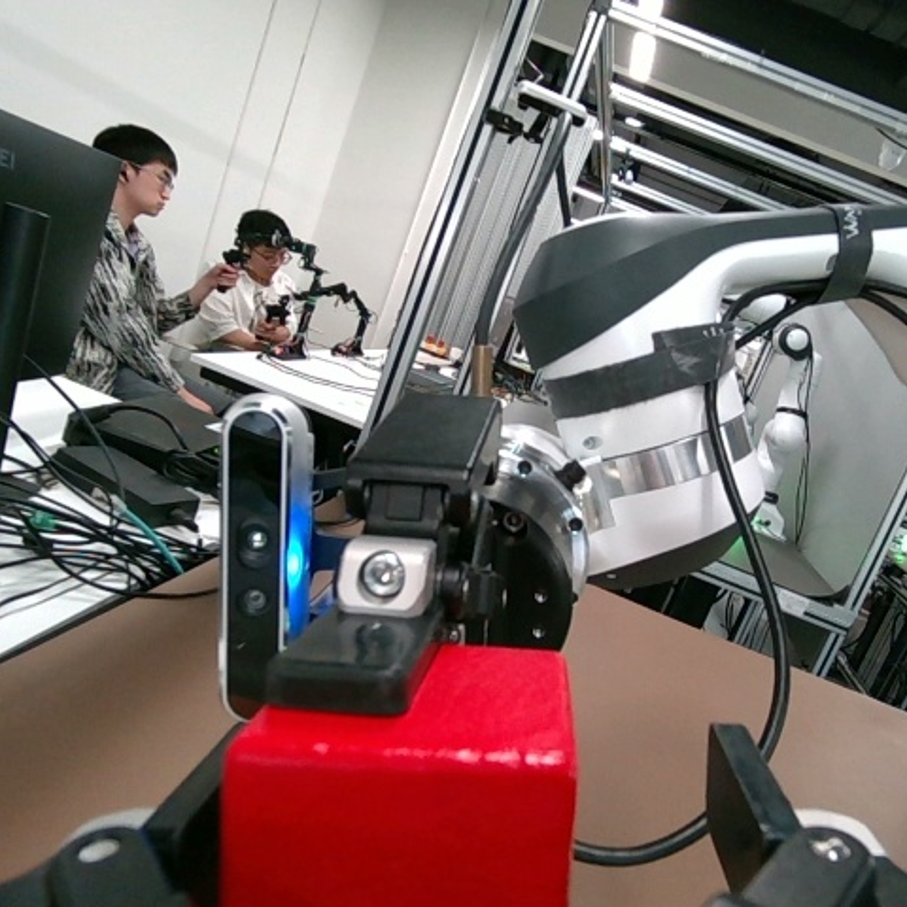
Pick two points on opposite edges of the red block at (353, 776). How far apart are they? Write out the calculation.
Actual size ≈ 5.2 cm
Edge pixels: (225, 776), (575, 776)
Size in the image = 575 - 225 = 350 px
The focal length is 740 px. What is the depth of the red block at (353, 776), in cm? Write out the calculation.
Depth = focal length × actual size / size in the image = 740 × 5.2 / 350 = 11.0 cm
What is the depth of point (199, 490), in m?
1.045
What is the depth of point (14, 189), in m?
0.807
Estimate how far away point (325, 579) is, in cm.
26.0
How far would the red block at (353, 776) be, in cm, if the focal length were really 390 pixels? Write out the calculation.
Depth = focal length × actual size / size in the image = 390 × 5.2 / 350 = 5.8 cm
